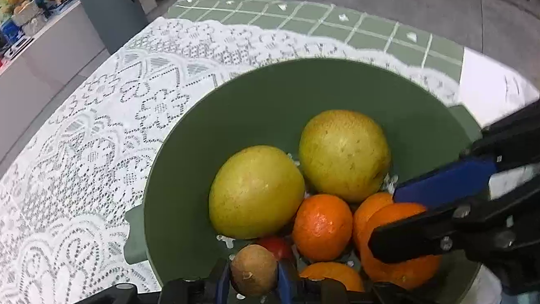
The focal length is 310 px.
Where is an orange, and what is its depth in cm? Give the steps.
Pixel: (324, 220)
Edges: (294, 222), (351, 233)
Size in the image = √((351 − 294)² + (233 − 222)²) = 58 px
Real size ≈ 3.8 cm
Distance from the camera = focal length × real size / size in the image = 310 × 3.8 / 58 = 20.3 cm
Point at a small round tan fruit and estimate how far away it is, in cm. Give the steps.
Pixel: (254, 264)
Edges: (253, 244), (253, 295)
Size in the image = 295 − 244 = 51 px
Real size ≈ 2.6 cm
Distance from the camera = focal length × real size / size in the image = 310 × 2.6 / 51 = 15.8 cm
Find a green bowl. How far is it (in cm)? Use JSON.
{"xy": [267, 105], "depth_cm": 21.9}
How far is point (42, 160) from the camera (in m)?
0.34
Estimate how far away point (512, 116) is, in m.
0.12
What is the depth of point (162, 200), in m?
0.18
